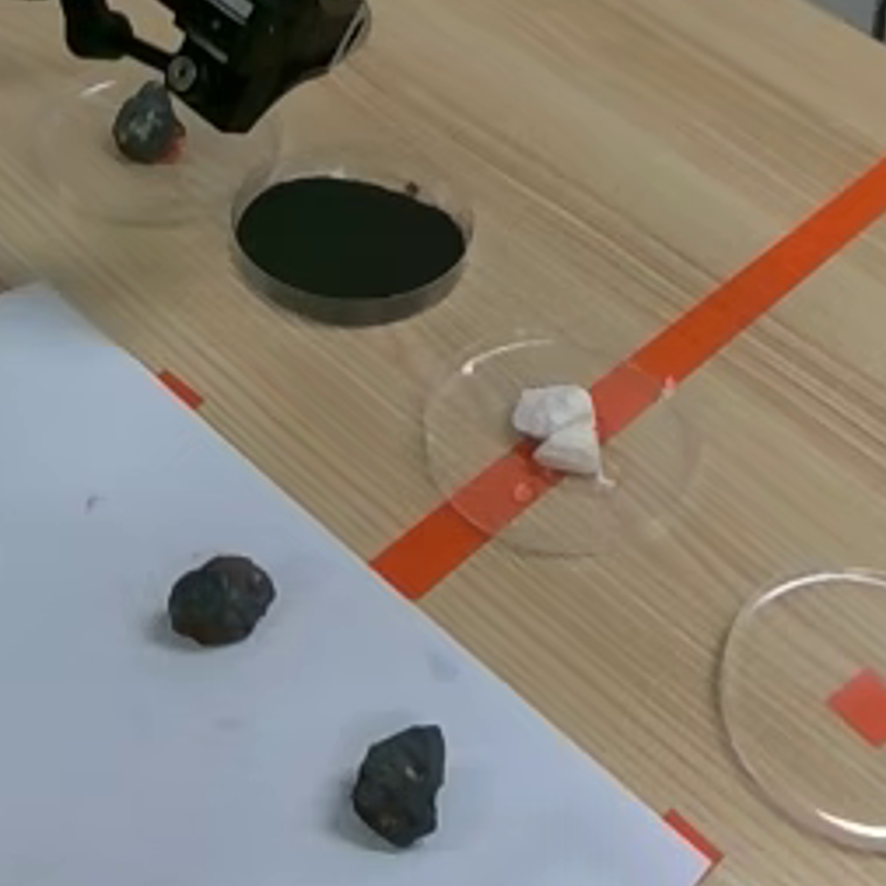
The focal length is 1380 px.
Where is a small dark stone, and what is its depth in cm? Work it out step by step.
Location: (397, 782)
Edge pixels: (397, 733), (397, 845)
Size in pixels = 845 - 733 = 112 px
Actual size ~ 2.9 cm
Distance from the camera = focal length * actual size / size in pixels = 1380 * 2.9 / 112 = 35.7 cm
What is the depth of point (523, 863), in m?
0.369
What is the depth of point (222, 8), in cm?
42.4
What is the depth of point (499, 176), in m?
0.567
